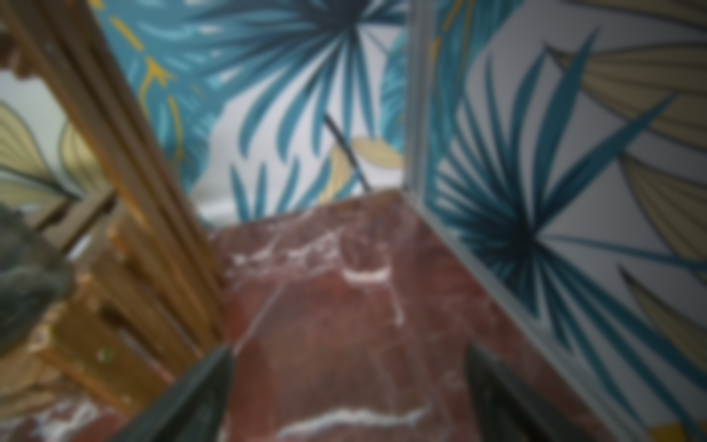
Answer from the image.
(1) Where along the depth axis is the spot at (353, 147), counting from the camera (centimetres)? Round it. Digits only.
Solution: 49
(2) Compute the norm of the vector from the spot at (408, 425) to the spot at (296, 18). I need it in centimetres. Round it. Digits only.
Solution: 49
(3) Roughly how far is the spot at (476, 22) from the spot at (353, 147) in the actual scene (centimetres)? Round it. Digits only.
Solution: 26
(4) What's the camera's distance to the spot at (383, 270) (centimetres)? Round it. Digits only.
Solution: 34
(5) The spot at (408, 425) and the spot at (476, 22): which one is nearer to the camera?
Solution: spot at (408, 425)
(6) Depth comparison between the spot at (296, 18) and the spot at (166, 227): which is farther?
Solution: spot at (296, 18)
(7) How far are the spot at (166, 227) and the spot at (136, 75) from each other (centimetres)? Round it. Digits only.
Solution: 28
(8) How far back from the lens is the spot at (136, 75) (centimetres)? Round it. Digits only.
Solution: 36
